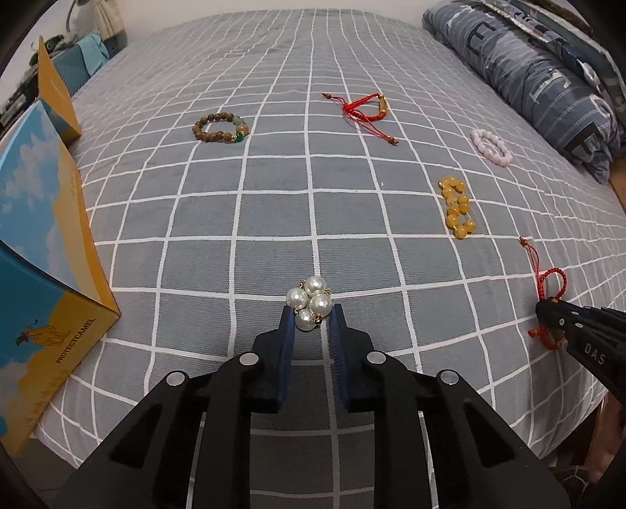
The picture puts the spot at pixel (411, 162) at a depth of 187 millimeters.
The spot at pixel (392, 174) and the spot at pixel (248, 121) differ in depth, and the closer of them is the spot at pixel (392, 174).
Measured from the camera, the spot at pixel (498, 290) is 137 millimeters away.
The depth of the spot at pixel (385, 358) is 73 millimeters.
